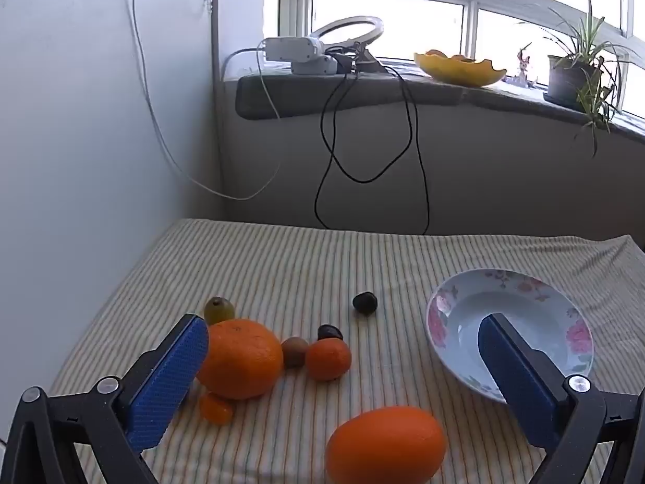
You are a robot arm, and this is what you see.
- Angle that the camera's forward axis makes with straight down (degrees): 55
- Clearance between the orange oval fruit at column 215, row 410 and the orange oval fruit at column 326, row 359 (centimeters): 7.0
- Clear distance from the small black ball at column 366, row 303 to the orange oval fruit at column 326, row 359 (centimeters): 6.5
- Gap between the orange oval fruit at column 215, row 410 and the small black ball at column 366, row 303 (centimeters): 15.7
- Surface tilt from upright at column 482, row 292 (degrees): 62
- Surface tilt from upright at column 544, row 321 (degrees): 58
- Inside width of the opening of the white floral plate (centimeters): 16.2
